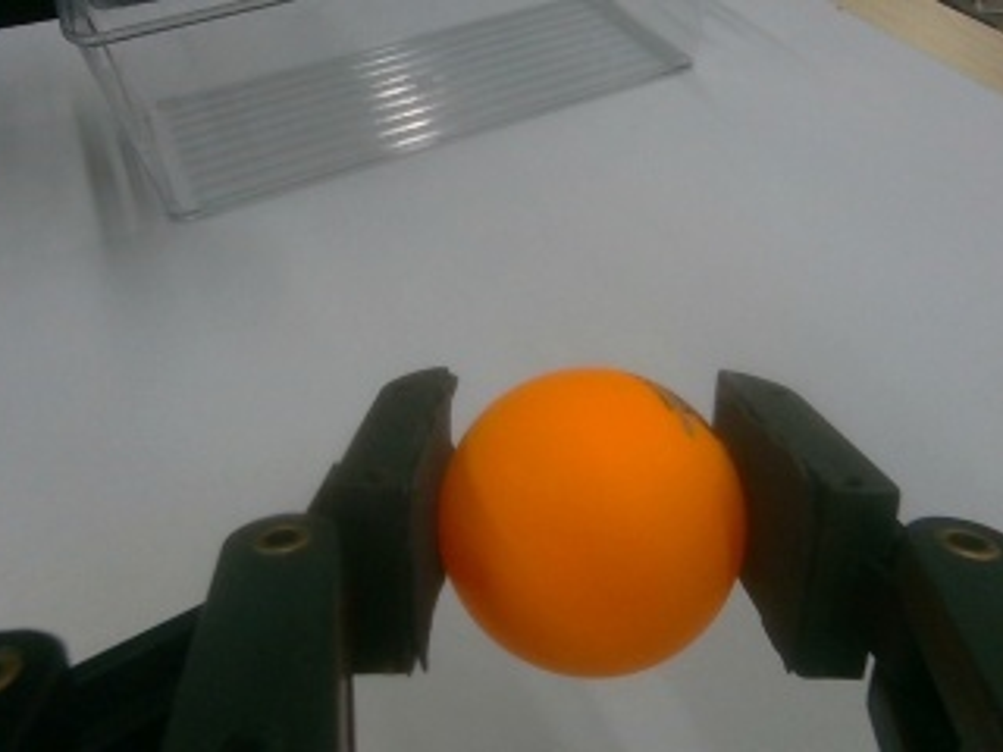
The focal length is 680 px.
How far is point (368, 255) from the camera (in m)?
0.257
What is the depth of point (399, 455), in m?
0.077
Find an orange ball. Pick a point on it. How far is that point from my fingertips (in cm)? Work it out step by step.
Where the fingertips would meet: at (572, 415), depth ≈ 11.2 cm
Orange ball: at (590, 512), depth ≈ 7.4 cm
Ahead = object depth − fingertip depth = 7.4 − 11.2 = -3.8 cm
Right of the fingertips ≈ -0.1 cm
Down from the fingertips ≈ 0.8 cm
Total distance = √(ahead² + right² + down²) = √((-3.8)² + (-0.1)² + 0.8²) = 3.9 cm
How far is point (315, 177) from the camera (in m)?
0.286
